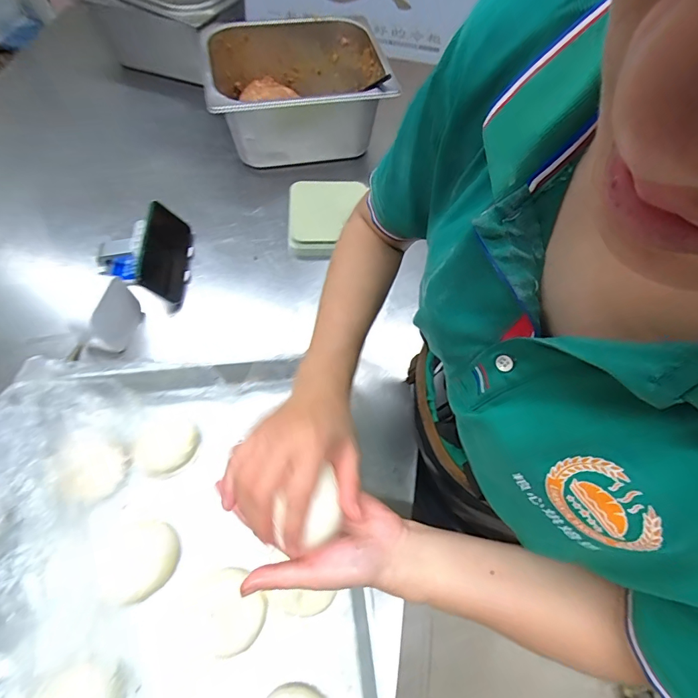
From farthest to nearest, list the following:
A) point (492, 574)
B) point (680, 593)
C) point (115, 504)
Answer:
point (115, 504)
point (492, 574)
point (680, 593)

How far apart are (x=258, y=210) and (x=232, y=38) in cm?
34.2

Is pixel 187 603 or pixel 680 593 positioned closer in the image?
pixel 680 593

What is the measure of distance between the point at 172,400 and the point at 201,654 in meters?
0.304

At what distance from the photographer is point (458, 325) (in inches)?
10.88

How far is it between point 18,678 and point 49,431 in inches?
9.16

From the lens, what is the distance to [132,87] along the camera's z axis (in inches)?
36.81

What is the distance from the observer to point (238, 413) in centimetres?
56.2

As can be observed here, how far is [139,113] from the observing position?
86.3 cm

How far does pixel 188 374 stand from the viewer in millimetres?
546

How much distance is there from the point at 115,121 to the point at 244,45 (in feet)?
1.058

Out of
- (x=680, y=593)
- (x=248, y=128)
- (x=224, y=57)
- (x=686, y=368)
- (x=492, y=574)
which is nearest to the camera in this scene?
(x=686, y=368)

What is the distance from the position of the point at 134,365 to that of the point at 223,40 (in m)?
0.651

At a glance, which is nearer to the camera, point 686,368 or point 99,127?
point 686,368

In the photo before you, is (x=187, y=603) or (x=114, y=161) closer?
(x=187, y=603)

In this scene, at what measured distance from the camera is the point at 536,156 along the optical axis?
20.8cm

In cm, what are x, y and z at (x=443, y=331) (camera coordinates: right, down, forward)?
(6.7, -1.2, 28.3)

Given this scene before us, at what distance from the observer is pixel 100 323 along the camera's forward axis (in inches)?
21.89

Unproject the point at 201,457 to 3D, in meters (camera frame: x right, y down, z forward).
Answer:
(-0.198, 0.145, 0.536)

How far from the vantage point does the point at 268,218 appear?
743 mm

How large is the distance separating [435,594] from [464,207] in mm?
286

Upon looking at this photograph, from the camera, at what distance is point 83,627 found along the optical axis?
0.412 m

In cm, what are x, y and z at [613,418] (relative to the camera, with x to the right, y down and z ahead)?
(12.7, 3.3, 19.2)
